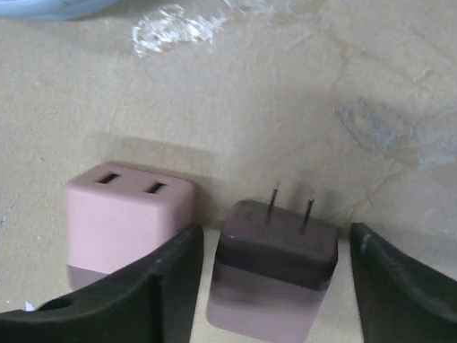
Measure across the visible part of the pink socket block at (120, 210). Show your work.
Actual size ≈ 4.5 cm
Endpoints: (68, 237), (183, 179)
Size in pixels = √((183 − 68)² + (237 − 179)²) = 129 px
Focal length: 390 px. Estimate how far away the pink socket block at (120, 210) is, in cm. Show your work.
Depth = focal length × actual size / size in pixels = 390 × 4.5 / 129 = 13.6 cm
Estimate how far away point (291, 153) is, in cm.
14.3
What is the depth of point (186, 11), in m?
0.128
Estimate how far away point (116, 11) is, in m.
0.130
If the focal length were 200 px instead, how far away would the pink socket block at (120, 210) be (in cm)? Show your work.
Depth = focal length × actual size / size in pixels = 200 × 4.5 / 129 = 7.0 cm
